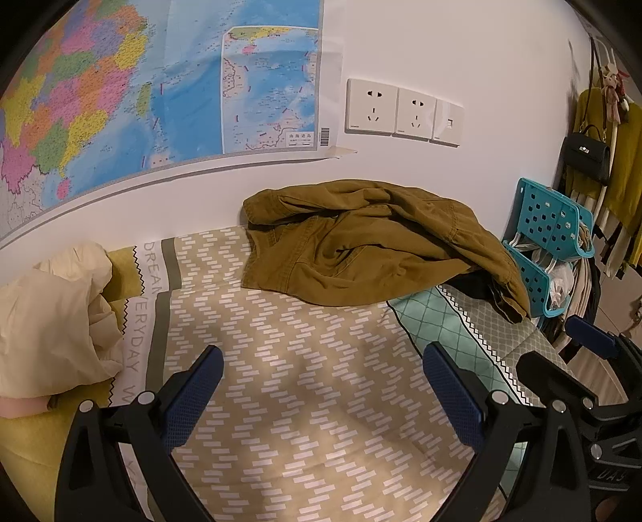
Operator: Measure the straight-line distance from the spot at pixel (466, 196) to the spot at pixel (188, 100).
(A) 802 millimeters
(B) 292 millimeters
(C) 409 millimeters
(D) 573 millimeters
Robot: (D)
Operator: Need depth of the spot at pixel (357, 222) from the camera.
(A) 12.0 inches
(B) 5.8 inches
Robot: (A)
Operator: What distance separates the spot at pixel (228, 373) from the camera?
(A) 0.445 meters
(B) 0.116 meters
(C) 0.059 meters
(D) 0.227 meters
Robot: (D)
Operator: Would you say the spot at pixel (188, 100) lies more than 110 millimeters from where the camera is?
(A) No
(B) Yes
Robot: (B)
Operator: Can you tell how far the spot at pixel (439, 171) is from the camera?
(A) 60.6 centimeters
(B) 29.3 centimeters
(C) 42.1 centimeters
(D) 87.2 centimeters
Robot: (C)
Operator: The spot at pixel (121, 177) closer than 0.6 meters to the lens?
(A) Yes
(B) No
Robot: (A)
